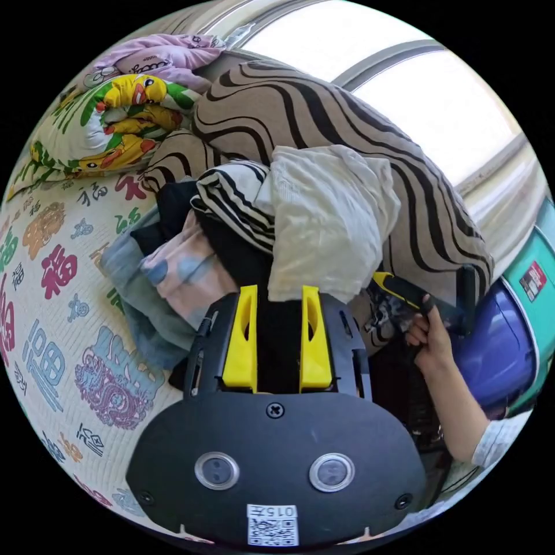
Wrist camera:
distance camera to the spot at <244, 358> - 69 mm
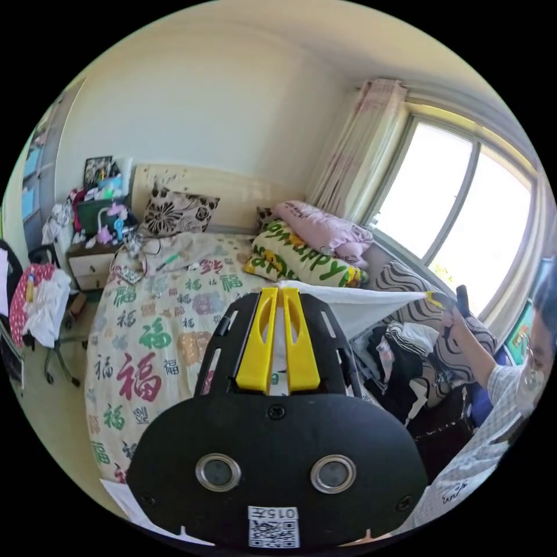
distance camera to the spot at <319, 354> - 71 mm
